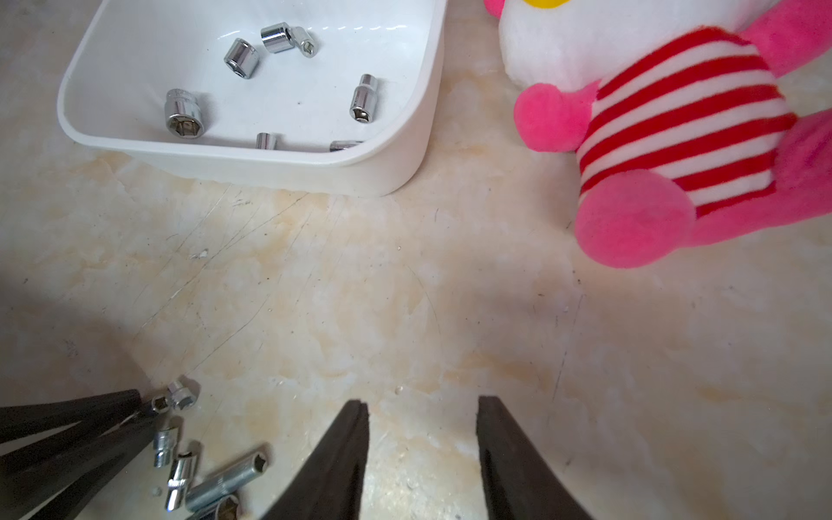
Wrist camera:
With the camera looking straight north, which compass direction, west or east, leads from the plush doll toward the wide chrome socket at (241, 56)?
west

Assuming the lens faces south, is the wide chrome socket west or east of the plush doll?
east

